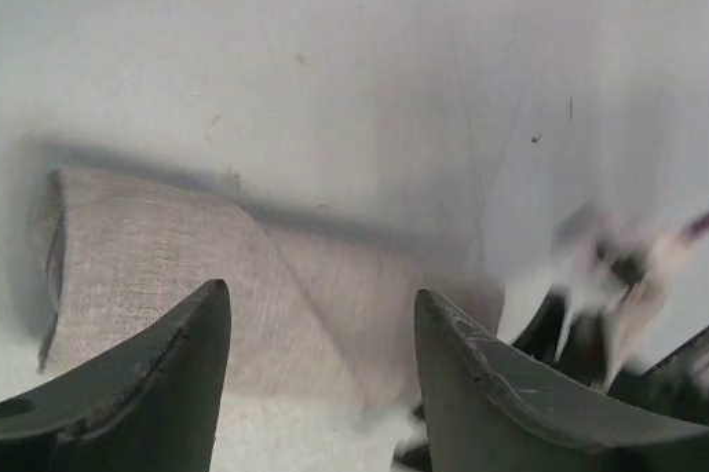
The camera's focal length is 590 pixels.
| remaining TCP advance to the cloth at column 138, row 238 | 3 inches. |
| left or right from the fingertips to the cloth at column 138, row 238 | Left. |
